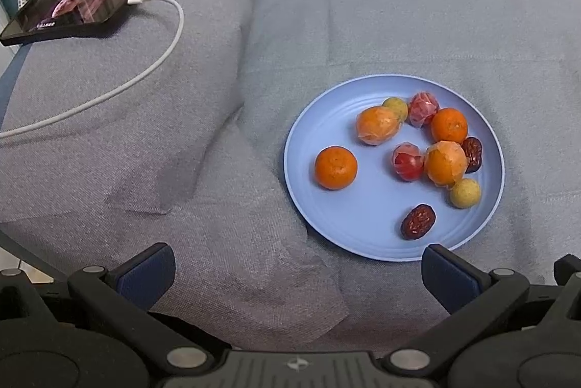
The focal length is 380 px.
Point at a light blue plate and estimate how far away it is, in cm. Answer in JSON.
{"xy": [361, 218], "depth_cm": 31.7}
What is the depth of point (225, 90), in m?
0.328
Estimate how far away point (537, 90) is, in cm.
37.4
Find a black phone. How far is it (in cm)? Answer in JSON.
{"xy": [77, 10], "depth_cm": 27.9}
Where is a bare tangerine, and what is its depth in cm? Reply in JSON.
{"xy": [336, 165], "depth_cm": 32.0}
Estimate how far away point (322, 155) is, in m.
0.327
